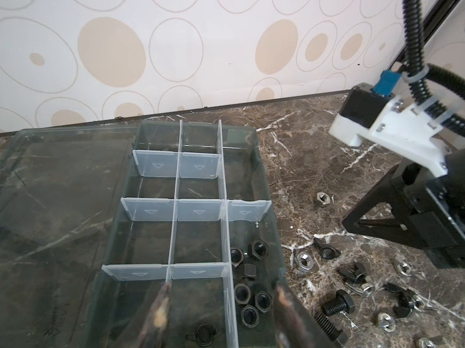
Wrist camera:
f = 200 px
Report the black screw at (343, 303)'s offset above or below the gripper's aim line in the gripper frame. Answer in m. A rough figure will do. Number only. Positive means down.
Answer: +0.15
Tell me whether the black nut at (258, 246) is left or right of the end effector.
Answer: right
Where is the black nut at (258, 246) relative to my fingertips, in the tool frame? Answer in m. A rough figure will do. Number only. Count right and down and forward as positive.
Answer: +0.05, +0.11, +0.14
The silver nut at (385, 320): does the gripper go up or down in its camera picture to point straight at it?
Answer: down
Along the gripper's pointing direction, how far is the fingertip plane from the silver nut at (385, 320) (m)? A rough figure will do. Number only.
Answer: 0.08
